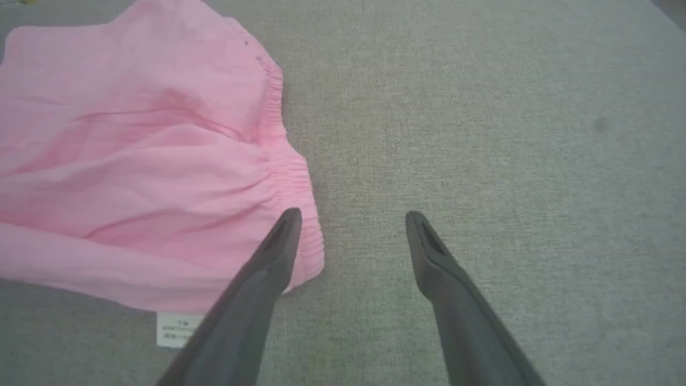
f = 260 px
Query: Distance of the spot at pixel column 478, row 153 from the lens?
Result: 15.3 cm
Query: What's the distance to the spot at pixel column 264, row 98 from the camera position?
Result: 15.5 cm
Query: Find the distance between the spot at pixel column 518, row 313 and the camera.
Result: 11.8 cm
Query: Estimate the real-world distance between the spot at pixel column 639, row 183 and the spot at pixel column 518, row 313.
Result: 10.7 cm
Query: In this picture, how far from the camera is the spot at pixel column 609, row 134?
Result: 15.6 cm
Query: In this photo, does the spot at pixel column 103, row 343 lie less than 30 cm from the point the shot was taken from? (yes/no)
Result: yes
